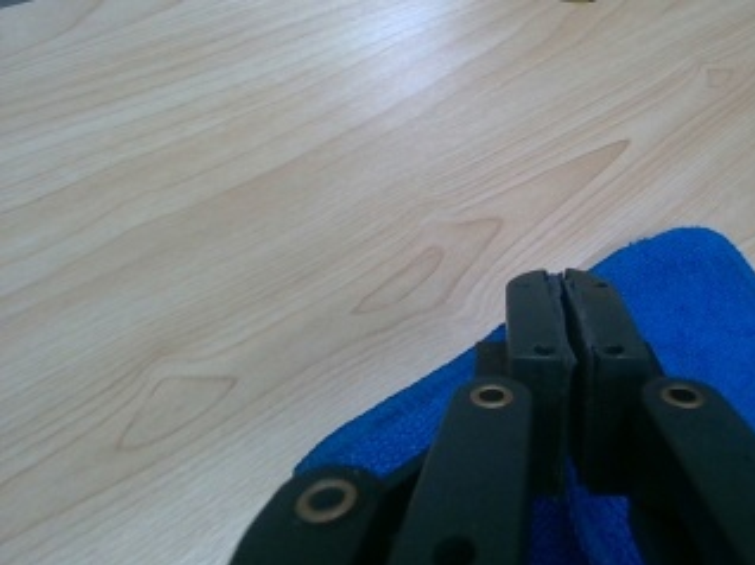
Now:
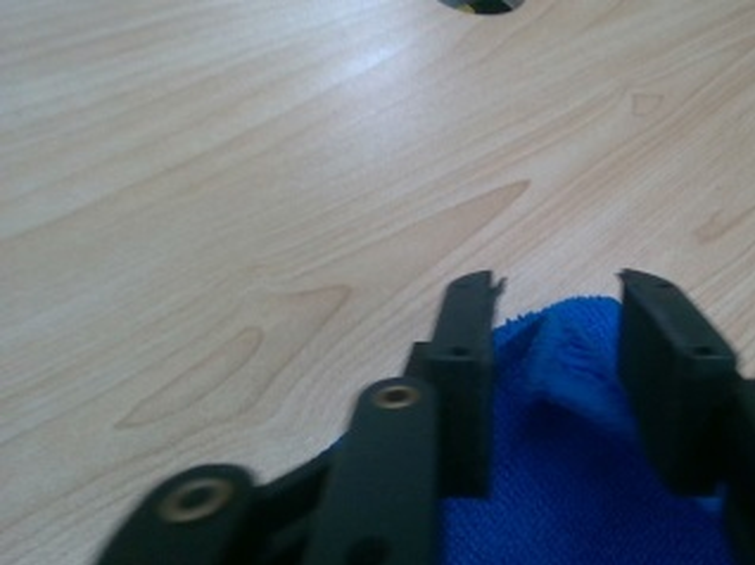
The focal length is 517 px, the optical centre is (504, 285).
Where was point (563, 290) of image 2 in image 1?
[666, 224]
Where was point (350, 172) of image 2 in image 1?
[488, 131]
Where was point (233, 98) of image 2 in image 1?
[389, 73]
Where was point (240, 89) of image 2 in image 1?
[394, 65]
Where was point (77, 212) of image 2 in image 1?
[293, 160]
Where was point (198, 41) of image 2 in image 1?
[354, 27]
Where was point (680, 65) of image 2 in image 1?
[745, 43]
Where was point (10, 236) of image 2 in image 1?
[252, 177]
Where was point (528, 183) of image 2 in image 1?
[628, 142]
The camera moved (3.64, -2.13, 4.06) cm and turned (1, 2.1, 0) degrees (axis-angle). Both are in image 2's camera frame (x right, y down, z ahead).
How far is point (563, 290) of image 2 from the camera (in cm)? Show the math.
Match in image 1: (666, 224)
Lens distortion: small
With the camera's turn undone = (666, 224) rotated by (-1, -2.1, 0) degrees = (645, 234)
Parallax in x = 645 − 563 = 82 px
Pixels from centre = 645 − 504 = 141 px
Depth = (focal length × move right − pixels from centre × move ahead) / parallax = (517 × 3.64 − 141 × 4.06) / 82 = (1881.88 − 572.46) / 82 = 1309.42 / 82 = 16.0 cm
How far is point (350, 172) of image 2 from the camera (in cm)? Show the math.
Match in image 1: (488, 131)
Lens distortion: small
With the camera's turn undone = (488, 131) rotated by (-1, -2.1, 0) degrees = (469, 141)
Parallax in x = 469 − 350 = 119 px
Pixels from centre = 469 − 504 = -35 px
Depth = (focal length × move right − pixels from centre × move ahead) / parallax = (517 × 3.64 − (-35) × 4.06) / 119 = (1881.88 − (-142.1)) / 119 = 2023.98 / 119 = 17.0 cm
